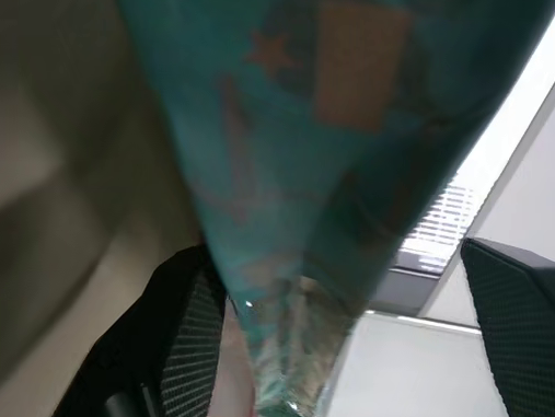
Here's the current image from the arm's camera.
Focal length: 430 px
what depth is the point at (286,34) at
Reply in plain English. In camera coordinates, the point at (286,34) has a depth of 5.2 cm.
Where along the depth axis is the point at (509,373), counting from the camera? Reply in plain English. The point at (509,373) is at a depth of 8.0 cm.
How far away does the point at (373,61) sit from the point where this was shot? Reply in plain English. The distance from the camera to the point at (373,61) is 5.2 cm.
